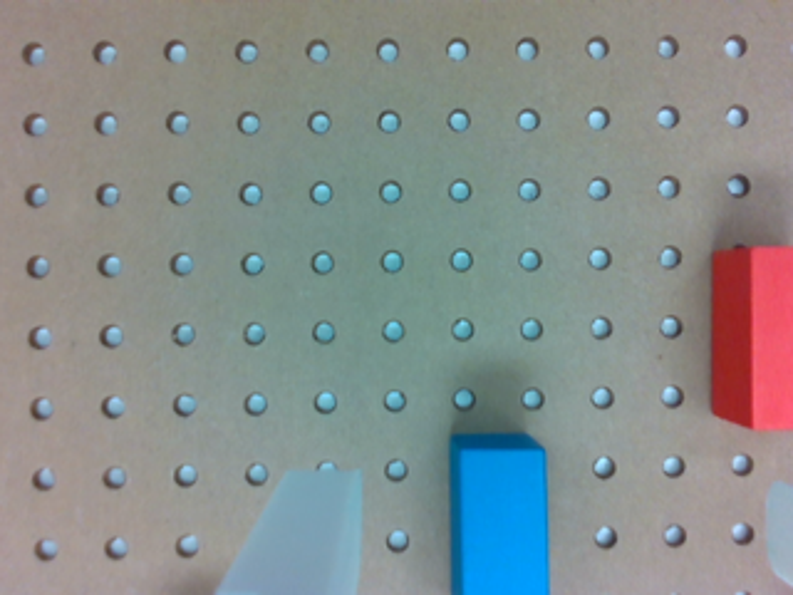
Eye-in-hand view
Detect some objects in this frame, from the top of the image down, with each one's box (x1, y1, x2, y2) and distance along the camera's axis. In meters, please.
red block: [711, 248, 793, 429], 0.250 m
blue block: [451, 434, 550, 595], 0.248 m

